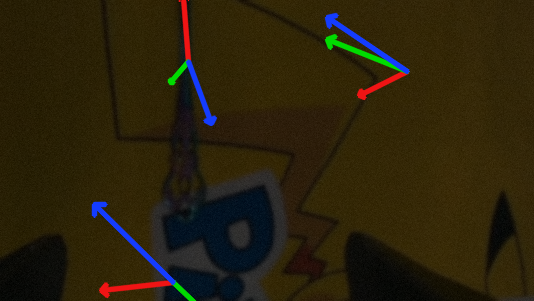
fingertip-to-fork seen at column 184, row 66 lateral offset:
1.1 cm to the left
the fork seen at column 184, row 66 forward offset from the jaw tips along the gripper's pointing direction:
13.8 cm
